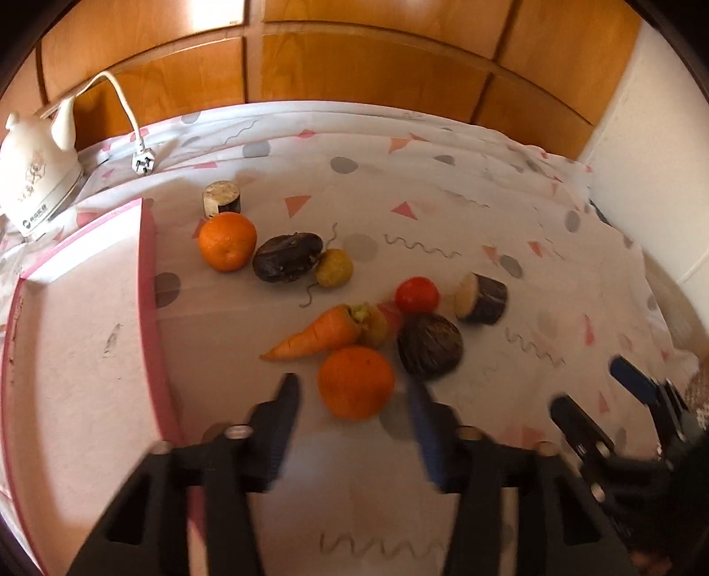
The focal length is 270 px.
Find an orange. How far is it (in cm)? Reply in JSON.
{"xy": [355, 379], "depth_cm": 12.7}
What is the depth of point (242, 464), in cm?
6.6
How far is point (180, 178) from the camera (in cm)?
21.8
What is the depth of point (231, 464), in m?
0.06
